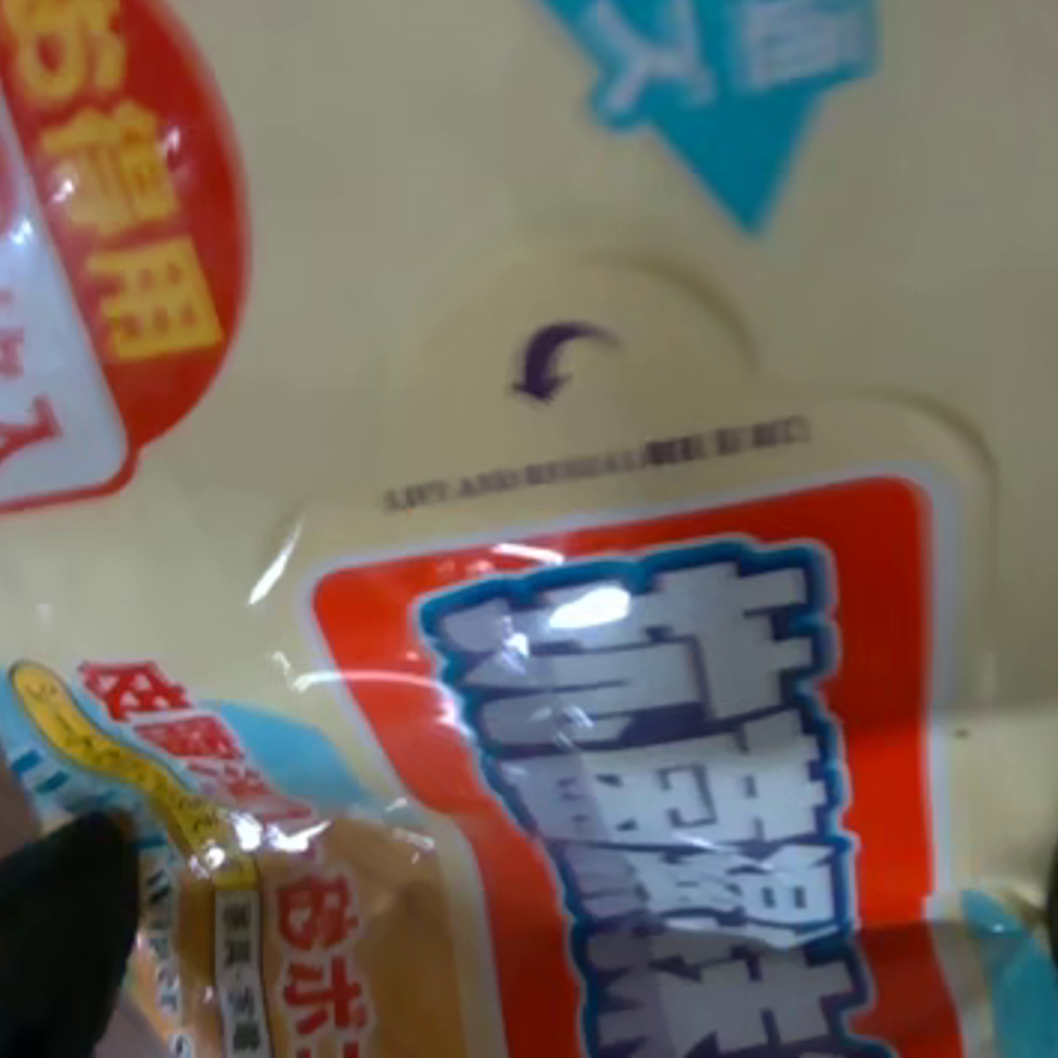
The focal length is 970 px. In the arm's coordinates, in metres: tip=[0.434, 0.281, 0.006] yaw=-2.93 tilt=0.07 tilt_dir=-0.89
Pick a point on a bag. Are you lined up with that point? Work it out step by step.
Bag: pixel (661, 428)
Where the gripper would land: (587, 874)
Error right in the picture: about 0.006 m
Error up in the picture: about 0.048 m
Picture right, in the arm's axes = (cos(yaw), sin(yaw)) = (cos(-2.93), sin(-2.93)) = (-0.978, -0.210)
Picture up, in the arm's axes = (-sin(yaw), cos(yaw)) = (0.210, -0.978)
Move = error right * picture right + error up * picture up = 0.006 * (-0.978, -0.210) + 0.048 * (0.210, -0.978) = (0.004, -0.048) m
Goal = tip + move = (0.434, 0.281) + (0.004, -0.048) = (0.438, 0.233) m
Length of the move = sqrt(0.004^2 + (-0.048)^2) = 0.048 m
Lined up (within 0.02 m)? 0.048 >= 0.02, so no
